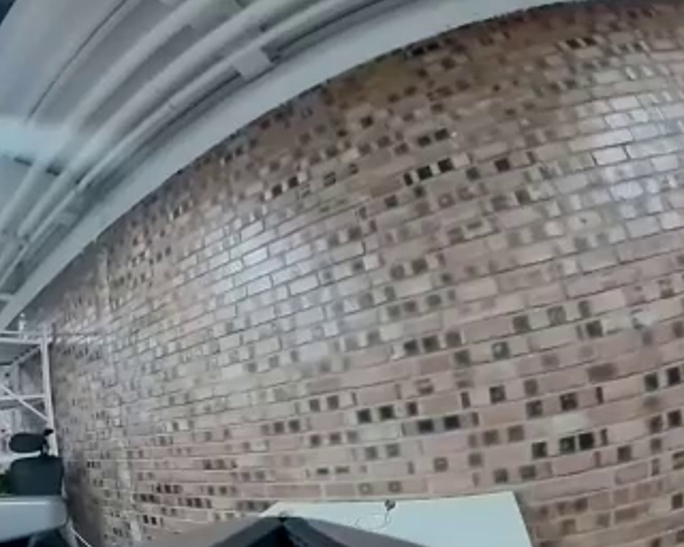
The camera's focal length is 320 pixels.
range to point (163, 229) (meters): 1.5
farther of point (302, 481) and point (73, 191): point (73, 191)
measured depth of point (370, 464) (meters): 0.9
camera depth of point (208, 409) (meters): 1.2
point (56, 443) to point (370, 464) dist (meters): 2.3
